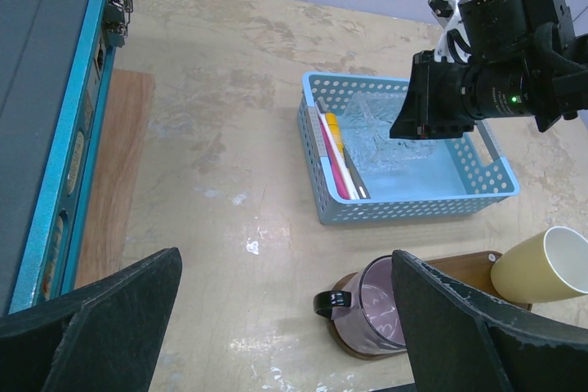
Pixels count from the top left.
Horizontally, the lilac mug located at (359, 306) is offset from the gripper to the right.
Aligning the TCP with the yellow mug located at (549, 269) requires a shift to the right.
The lilac mug located at (359, 306) has a depth from the camera of 319 mm.
Along the gripper's pointing direction, the yellow mug located at (549, 269) lies ahead of the fingertips by 119 mm.
